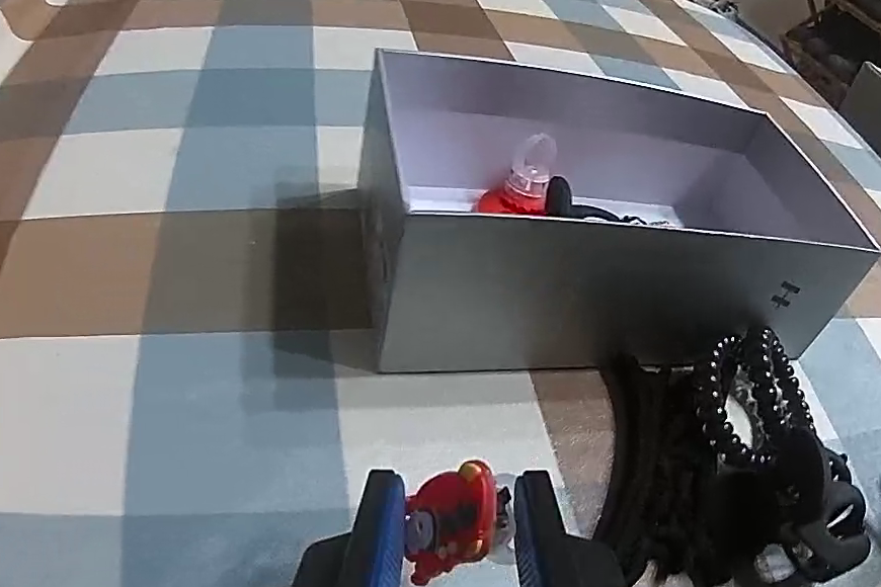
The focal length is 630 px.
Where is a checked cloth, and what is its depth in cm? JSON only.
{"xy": [104, 413], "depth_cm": 16.4}
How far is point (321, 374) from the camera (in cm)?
19.0
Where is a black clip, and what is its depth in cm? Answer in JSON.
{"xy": [812, 536], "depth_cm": 15.4}
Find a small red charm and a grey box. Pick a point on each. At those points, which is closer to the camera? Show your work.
Small red charm: at (452, 522), depth ≈ 11.8 cm
Grey box: at (618, 295), depth ≈ 18.5 cm
Compare the depths: 11.8 < 18.5
Closer: small red charm
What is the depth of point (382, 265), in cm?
18.1
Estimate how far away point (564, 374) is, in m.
0.21
